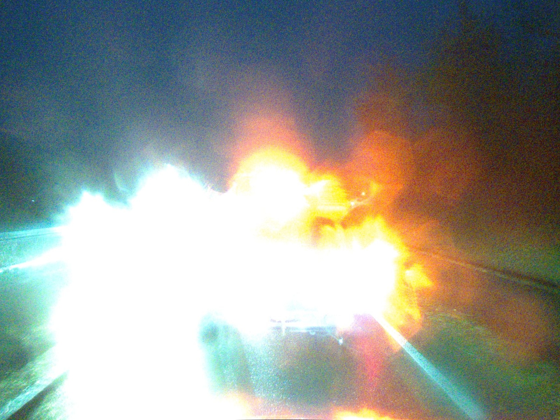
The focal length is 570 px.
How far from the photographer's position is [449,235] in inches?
908

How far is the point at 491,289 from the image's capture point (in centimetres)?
996

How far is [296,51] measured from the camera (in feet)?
17.2

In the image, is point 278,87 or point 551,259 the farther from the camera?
point 551,259

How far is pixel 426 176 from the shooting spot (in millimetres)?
31512

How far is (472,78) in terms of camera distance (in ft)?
78.8

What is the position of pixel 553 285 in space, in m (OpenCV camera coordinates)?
(5.46, 1.43, 11.30)

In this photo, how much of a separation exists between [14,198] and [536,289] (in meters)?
35.2

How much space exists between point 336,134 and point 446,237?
731 inches

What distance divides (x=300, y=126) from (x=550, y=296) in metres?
6.43

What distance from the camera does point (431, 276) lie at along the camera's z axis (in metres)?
11.8

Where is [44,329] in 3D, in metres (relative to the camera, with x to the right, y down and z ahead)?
(-2.93, 1.41, 7.04)

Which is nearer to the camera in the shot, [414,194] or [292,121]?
[292,121]

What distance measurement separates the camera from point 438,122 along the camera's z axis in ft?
98.1

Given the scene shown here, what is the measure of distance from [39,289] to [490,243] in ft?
46.7

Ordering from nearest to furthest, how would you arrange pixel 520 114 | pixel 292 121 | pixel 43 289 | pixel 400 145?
pixel 292 121
pixel 43 289
pixel 520 114
pixel 400 145

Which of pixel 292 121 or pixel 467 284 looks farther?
pixel 467 284

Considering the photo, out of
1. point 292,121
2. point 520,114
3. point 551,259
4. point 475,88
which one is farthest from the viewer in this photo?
point 475,88

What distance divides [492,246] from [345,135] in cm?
1423

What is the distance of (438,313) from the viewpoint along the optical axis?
24.6 feet

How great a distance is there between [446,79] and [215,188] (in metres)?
20.3

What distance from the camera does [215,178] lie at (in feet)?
17.2

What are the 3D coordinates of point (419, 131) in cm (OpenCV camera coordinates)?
(864, -464, 3488)
